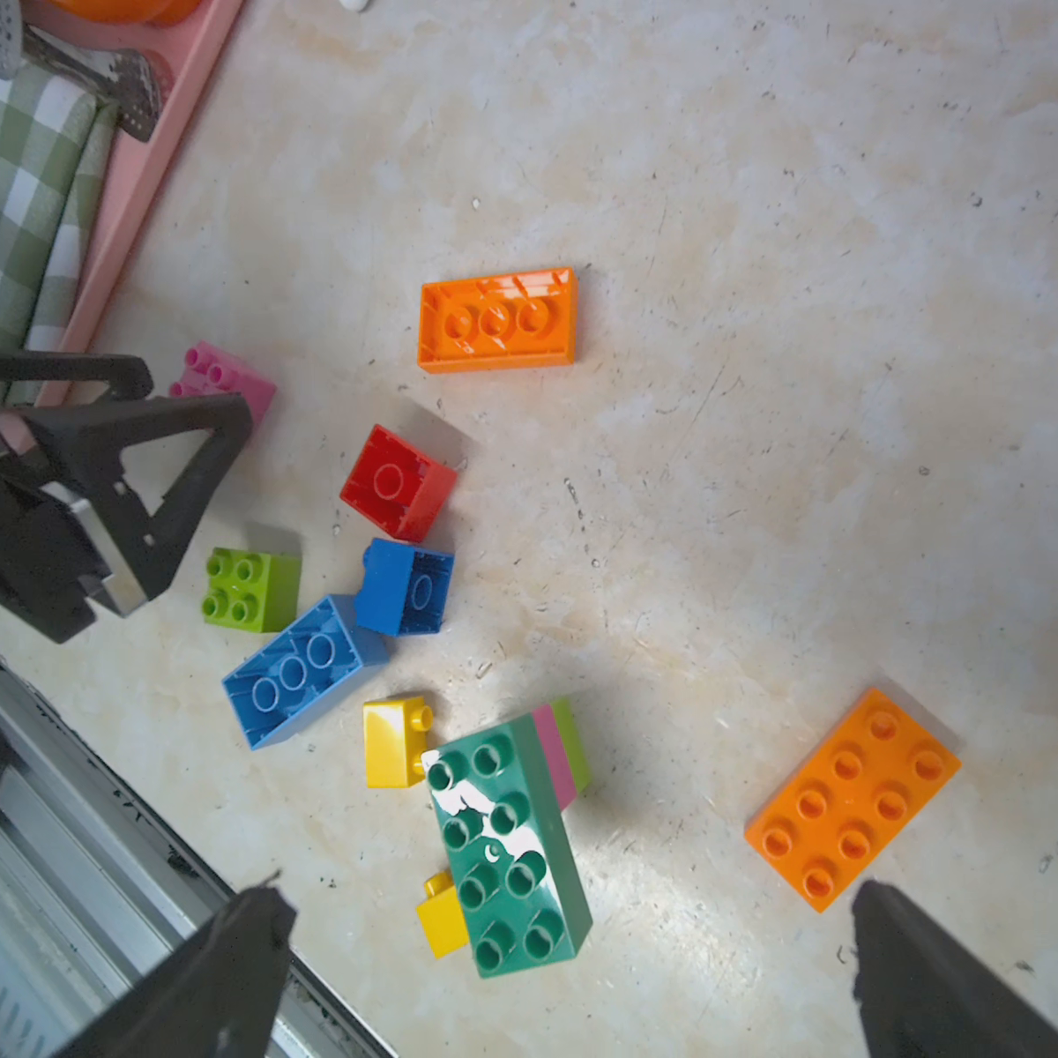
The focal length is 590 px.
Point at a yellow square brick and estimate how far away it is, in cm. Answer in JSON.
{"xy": [398, 718], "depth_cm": 23.1}
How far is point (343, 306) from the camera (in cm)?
26.6
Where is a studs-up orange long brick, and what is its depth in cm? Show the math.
Position in the image: (879, 765)
Endpoints: (780, 874), (918, 725)
Apparent span = √((918 - 780)² + (874 - 725)²) = 203 px
Real span ≈ 6.2 cm
Distance from the camera = focal length × real span / apparent span = 590 × 6.2 / 203 = 18.0 cm
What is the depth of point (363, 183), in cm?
26.6
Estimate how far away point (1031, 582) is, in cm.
18.4
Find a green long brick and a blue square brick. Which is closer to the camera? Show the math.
Green long brick: at (486, 773), depth ≈ 17.0 cm
Blue square brick: at (403, 592), depth ≈ 21.5 cm
Compare the depths: 17.0 < 21.5
Closer: green long brick
